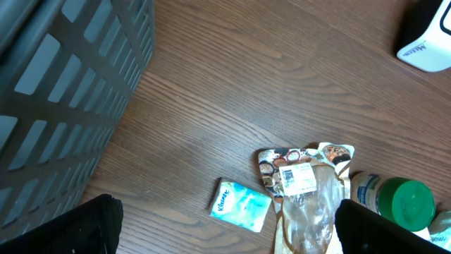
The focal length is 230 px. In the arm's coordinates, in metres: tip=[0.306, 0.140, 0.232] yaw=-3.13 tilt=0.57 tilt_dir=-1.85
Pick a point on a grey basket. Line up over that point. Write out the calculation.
Grey basket: at (77, 42)
Spot straight below the gripper: (195, 164)
Offset right in the picture ≈ -0.073 m
Offset up in the picture ≈ 0.079 m
Picture right, in the arm's axes = (cos(yaw), sin(yaw)) = (cos(-3.13), sin(-3.13)) = (-1.000, -0.012)
Picture up, in the arm's axes = (-sin(yaw), cos(yaw)) = (0.012, -1.000)
Move = offset right × picture right + offset up × picture up = -0.073 × (-1.000, -0.012) + 0.079 × (0.012, -1.000) = (0.074, -0.078) m
Target = tip + move = (0.306, 0.140) + (0.074, -0.078) = (0.380, 0.062) m
Length of the move = √(0.074² + (-0.078)²) = 0.108 m
Already lined up (within 0.02 m)? 0.108 ≥ 0.02, so no
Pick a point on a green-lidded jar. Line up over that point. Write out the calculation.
Green-lidded jar: at (397, 197)
Spot straight below the gripper: (195, 164)
Offset right in the picture ≈ 0.252 m
Offset up in the picture ≈ -0.035 m
Picture right, in the arm's axes = (cos(yaw), sin(yaw)) = (cos(-3.13), sin(-3.13)) = (-1.000, -0.012)
Picture up, in the arm's axes = (-sin(yaw), cos(yaw)) = (0.012, -1.000)
Move = offset right × picture right + offset up × picture up = 0.252 × (-1.000, -0.012) + (-0.035) × (0.012, -1.000) = (-0.252, 0.032) m
Target = tip + move = (0.306, 0.140) + (-0.252, 0.032) = (0.054, 0.172) m
Length of the move = √((-0.252)² + 0.032²) = 0.254 m
Already lined up (within 0.02 m)? 0.254 ≥ 0.02, so no
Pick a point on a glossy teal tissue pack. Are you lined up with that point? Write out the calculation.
Glossy teal tissue pack: at (240, 204)
Spot straight below the gripper: (195, 164)
Offset right in the picture ≈ 0.060 m
Offset up in the picture ≈ -0.052 m
Picture right, in the arm's axes = (cos(yaw), sin(yaw)) = (cos(-3.13), sin(-3.13)) = (-1.000, -0.012)
Picture up, in the arm's axes = (-sin(yaw), cos(yaw)) = (0.012, -1.000)
Move = offset right × picture right + offset up × picture up = 0.060 × (-1.000, -0.012) + (-0.052) × (0.012, -1.000) = (-0.061, 0.051) m
Target = tip + move = (0.306, 0.140) + (-0.061, 0.051) = (0.245, 0.191) m
Length of the move = √((-0.061)² + 0.051²) = 0.080 m
Lined up (within 0.02 m)? 0.080 ≥ 0.02, so no
